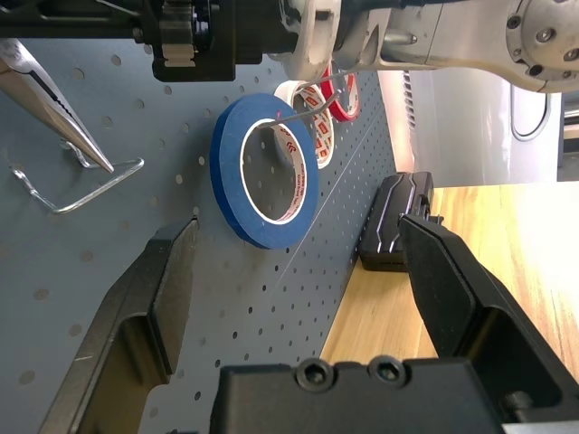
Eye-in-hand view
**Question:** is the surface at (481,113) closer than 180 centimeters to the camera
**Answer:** yes

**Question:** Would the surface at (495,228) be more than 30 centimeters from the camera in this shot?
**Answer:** yes

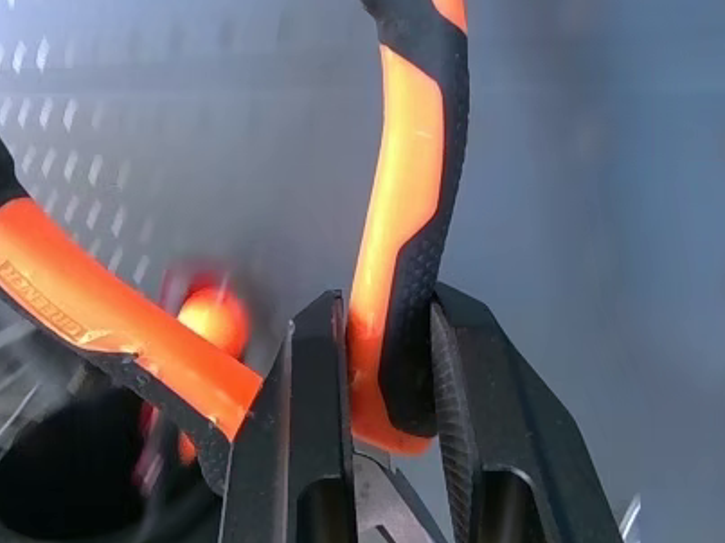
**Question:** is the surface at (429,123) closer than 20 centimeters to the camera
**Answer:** yes

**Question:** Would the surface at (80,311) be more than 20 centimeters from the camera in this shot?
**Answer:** no

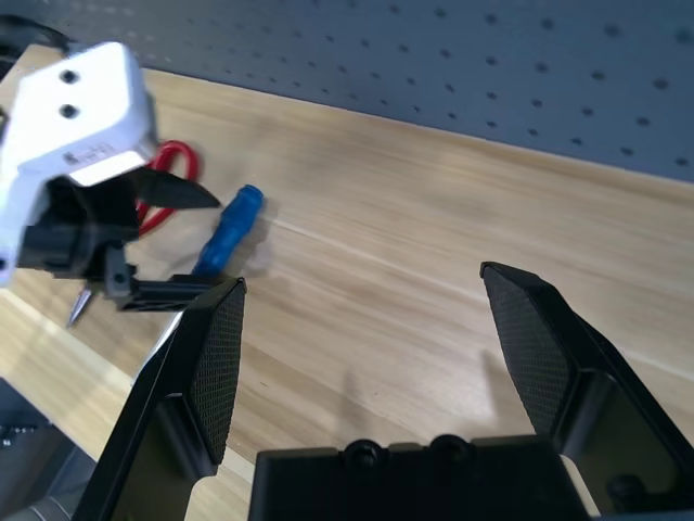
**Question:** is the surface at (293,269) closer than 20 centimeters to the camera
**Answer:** no

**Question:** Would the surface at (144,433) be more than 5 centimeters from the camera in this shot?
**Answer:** yes

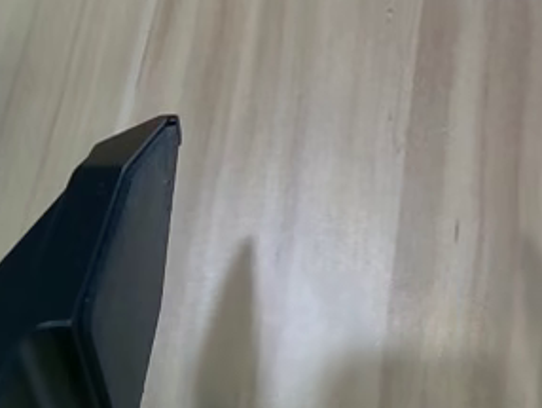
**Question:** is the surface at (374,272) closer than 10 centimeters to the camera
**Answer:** no

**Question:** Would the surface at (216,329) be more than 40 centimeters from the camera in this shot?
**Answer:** no

